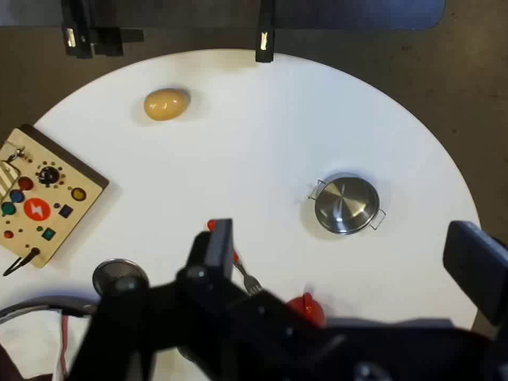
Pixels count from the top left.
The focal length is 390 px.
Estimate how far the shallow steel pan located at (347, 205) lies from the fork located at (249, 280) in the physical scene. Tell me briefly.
About 22.3 cm.
